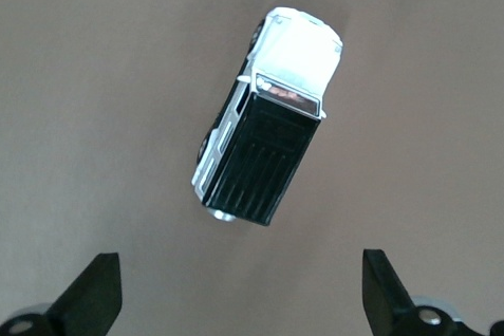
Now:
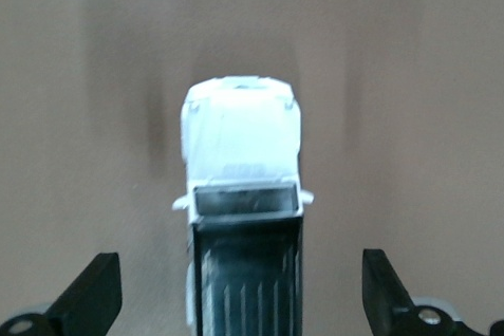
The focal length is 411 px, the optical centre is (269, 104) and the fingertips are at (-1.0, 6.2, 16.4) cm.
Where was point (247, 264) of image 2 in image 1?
[273, 135]
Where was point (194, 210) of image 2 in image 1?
[255, 86]
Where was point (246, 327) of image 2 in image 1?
[252, 173]
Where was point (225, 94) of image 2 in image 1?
[302, 22]
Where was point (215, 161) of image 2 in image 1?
[276, 62]
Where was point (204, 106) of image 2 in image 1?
[285, 22]
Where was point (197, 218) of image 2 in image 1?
[255, 90]
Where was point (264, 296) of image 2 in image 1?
[272, 160]
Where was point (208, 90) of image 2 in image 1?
[291, 14]
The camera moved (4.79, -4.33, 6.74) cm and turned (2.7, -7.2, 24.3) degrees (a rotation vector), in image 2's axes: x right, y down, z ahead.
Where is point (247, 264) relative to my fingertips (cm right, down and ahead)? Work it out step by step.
In image 1: (273, 135)
Lens distortion: small
With the camera's turn undone = (273, 135) rotated by (-2.7, 7.2, -24.3) degrees = (340, 139)
Parallax in y = 139 − 264 = -125 px
Pixels from centre = 139 − 104 = 35 px
Depth = (focal length × move down − pixels from centre × move ahead) / parallax = (411 × (-4.33) − 35 × 6.74) / (-125) = (-1779.63 − 235.9) / (-125) = -2015.53 / (-125) = 16.1 cm
Right of the camera = (x − centre x) × depth / focal length = (247 − 269) × 16.1 / 411 = -0.9 cm
Down from the camera = (y − centre y) × depth / focal length = (264 − 104) × 16.1 / 411 = 6.3 cm
From the fingertips = (right, down, depth) − fingertips = (-0.9, 6.3, 16.1) − (-1.0, 6.2, 16.4) = (0.1, 0.1, -0.3) cm
Between the fingers? yes
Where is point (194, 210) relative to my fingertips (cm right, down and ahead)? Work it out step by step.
In image 1: (255, 86)
Lens distortion: small
With the camera's turn undone = (255, 86) rotated by (-2.7, 7.2, -24.3) degrees = (303, 101)
Parallax in x = 303 − 194 = 109 px
Pixels from centre = 303 − 269 = 34 px
Depth = (focal length × move right − pixels from centre × move ahead) / parallax = (411 × 4.79 − 34 × 6.74) / 109 = (1968.69 − 229.16) / 109 = 1739.53 / 109 = 16.0 cm
Right of the camera = (x − centre x) × depth / focal length = (194 − 269) × 16.0 / 411 = -2.9 cm
Down from the camera = (y − centre y) × depth / focal length = (210 − 104) × 16.0 / 411 = 4.1 cm
From the fingertips = (right, down, depth) − fingertips = (-2.9, 4.1, 16.0) − (-1.0, 6.2, 16.4) = (-1.9, -2.1, -0.4) cm
Between the fingers? no
